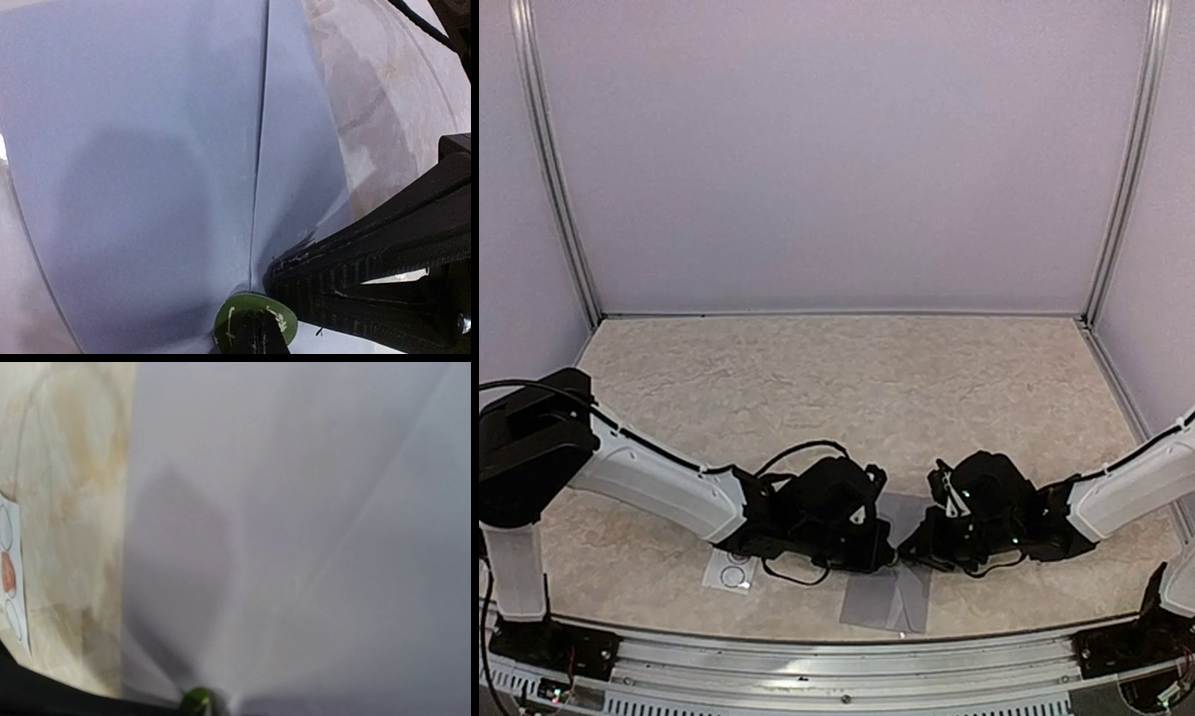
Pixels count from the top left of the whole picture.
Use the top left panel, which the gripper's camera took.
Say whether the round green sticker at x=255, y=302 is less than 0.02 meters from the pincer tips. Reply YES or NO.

YES

